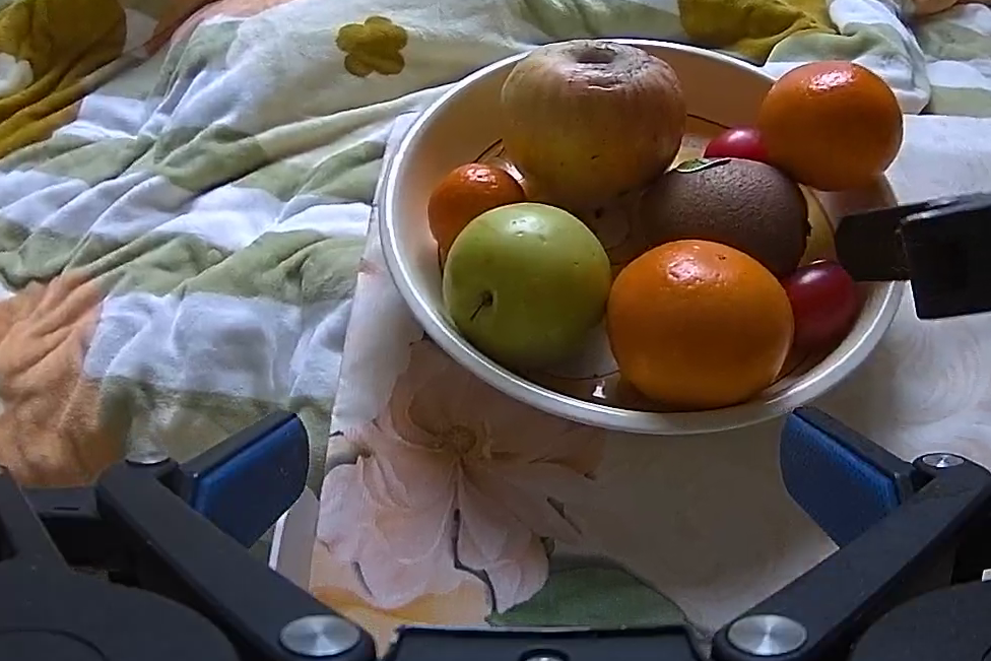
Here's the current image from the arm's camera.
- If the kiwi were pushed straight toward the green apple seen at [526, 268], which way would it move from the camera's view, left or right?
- left
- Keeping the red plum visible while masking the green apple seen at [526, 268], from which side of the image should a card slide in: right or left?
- left
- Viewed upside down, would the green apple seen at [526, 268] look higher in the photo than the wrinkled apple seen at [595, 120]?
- yes
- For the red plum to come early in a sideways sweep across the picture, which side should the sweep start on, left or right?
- right
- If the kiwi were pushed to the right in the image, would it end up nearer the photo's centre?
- no
